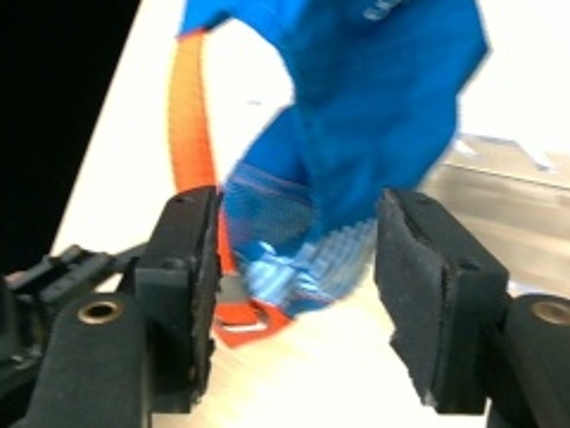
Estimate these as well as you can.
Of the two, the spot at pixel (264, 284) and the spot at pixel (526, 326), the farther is the spot at pixel (264, 284).
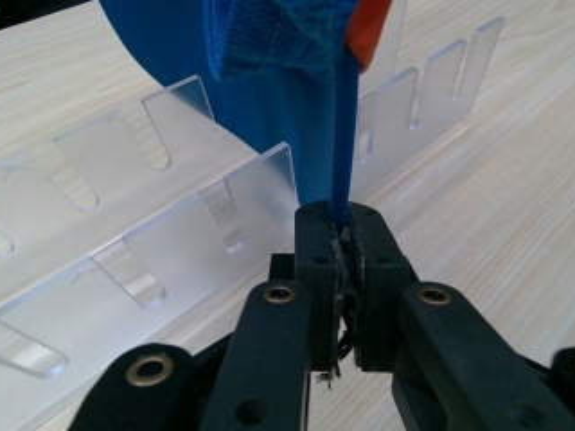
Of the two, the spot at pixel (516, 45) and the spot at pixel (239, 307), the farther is the spot at pixel (516, 45).
